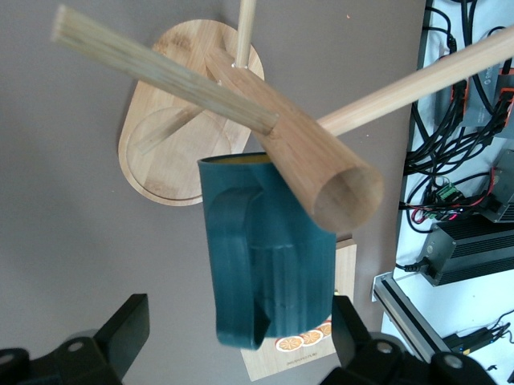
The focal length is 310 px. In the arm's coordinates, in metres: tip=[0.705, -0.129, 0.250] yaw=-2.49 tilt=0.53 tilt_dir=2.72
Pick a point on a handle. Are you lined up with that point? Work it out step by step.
Handle: at (242, 321)
Where the gripper would land: (240, 313)
Gap right in the picture ≈ -0.002 m
Gap up in the picture ≈ 0.015 m, after correcting for the viewing angle (in raw pixels, the point is below the landing spot)
Picture right, in the arm's axes = (cos(yaw), sin(yaw)) = (cos(-2.49), sin(-2.49)) = (-0.795, -0.606)
Picture up, in the arm's axes = (-sin(yaw), cos(yaw)) = (0.606, -0.795)
Move = gap right × picture right + gap up × picture up = -0.002 × (-0.795, -0.606) + 0.015 × (0.606, -0.795) = (0.011, -0.011) m
Target = tip + move = (0.705, -0.129) + (0.011, -0.011) = (0.716, -0.140) m
Length of the move = √(0.011² + (-0.011)²) = 0.016 m
Lined up (within 0.02 m)? 0.016 < 0.02, so yes
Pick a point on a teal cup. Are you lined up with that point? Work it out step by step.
Teal cup: at (271, 257)
Where the gripper would land: (240, 313)
Gap right in the picture ≈ 0.015 m
Gap up in the picture ≈ 0.040 m
Picture right, in the arm's axes = (cos(yaw), sin(yaw)) = (cos(-2.49), sin(-2.49)) = (-0.795, -0.606)
Picture up, in the arm's axes = (-sin(yaw), cos(yaw)) = (0.606, -0.795)
Move = gap right × picture right + gap up × picture up = 0.015 × (-0.795, -0.606) + 0.040 × (0.606, -0.795) = (0.012, -0.041) m
Target = tip + move = (0.705, -0.129) + (0.012, -0.041) = (0.717, -0.170) m
Length of the move = √(0.012² + (-0.041)²) = 0.043 m
Lined up (within 0.02 m)? 0.043 ≥ 0.02, so no
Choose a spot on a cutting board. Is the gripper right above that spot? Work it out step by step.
Cutting board: at (163, 174)
Where the gripper would land: (240, 313)
Gap right in the picture ≈ -0.039 m
Gap up in the picture ≈ -0.032 m, after correcting for the viewing angle (in raw pixels, the point is above the landing spot)
Picture right, in the arm's axes = (cos(yaw), sin(yaw)) = (cos(-2.49), sin(-2.49)) = (-0.795, -0.606)
Picture up, in the arm's axes = (-sin(yaw), cos(yaw)) = (0.606, -0.795)
Move = gap right × picture right + gap up × picture up = -0.039 × (-0.795, -0.606) + (-0.032) × (0.606, -0.795) = (0.012, 0.049) m
Target = tip + move = (0.705, -0.129) + (0.012, 0.049) = (0.717, -0.080) m
Length of the move = √(0.012² + 0.049²) = 0.050 m
Lined up (within 0.02 m)? 0.050 ≥ 0.02, so no
